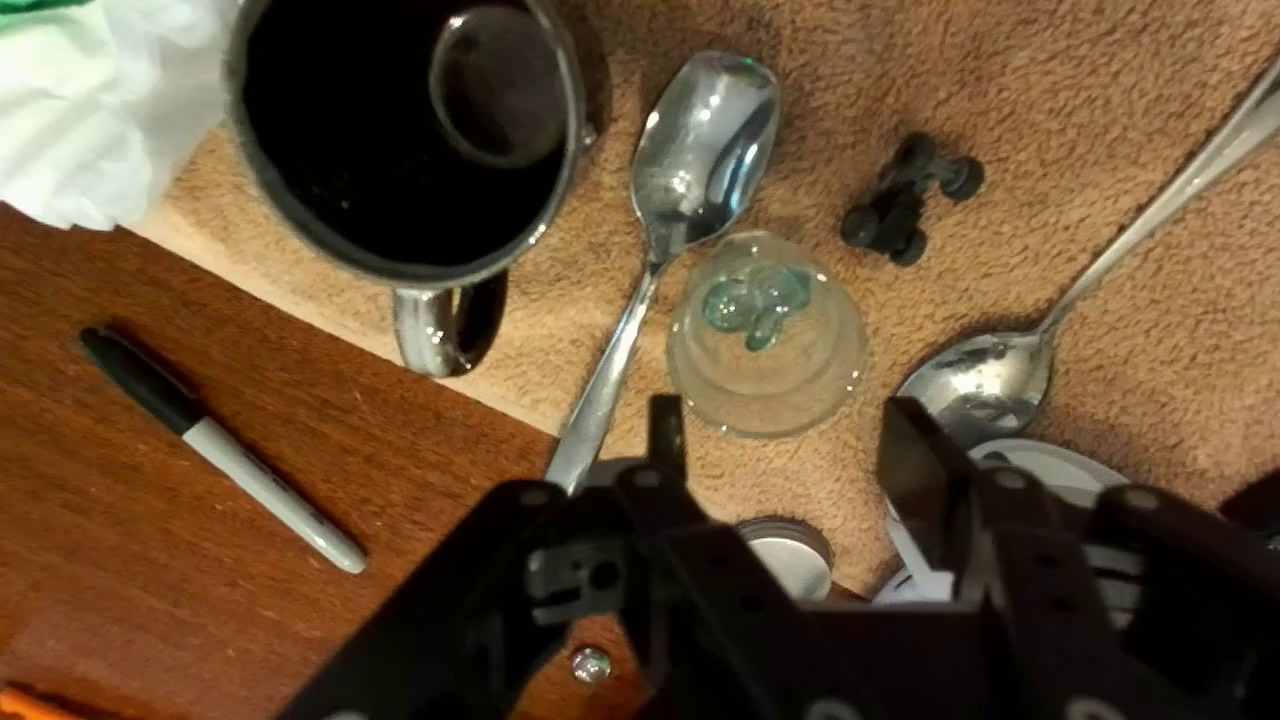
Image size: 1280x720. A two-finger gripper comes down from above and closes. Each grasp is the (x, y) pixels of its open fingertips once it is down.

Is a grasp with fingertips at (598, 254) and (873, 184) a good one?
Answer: No

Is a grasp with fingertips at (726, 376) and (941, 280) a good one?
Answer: No

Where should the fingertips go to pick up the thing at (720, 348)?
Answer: [[631, 337], [892, 304]]

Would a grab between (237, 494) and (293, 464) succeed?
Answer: Yes

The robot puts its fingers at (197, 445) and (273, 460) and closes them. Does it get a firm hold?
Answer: No

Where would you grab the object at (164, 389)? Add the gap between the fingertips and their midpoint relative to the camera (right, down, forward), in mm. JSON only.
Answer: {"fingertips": [[213, 473], [257, 431]], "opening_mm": 31, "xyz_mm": [-164, 36, 293]}

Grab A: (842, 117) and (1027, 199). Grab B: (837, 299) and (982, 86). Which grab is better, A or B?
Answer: A

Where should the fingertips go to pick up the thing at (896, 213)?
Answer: [[856, 88], [990, 265]]

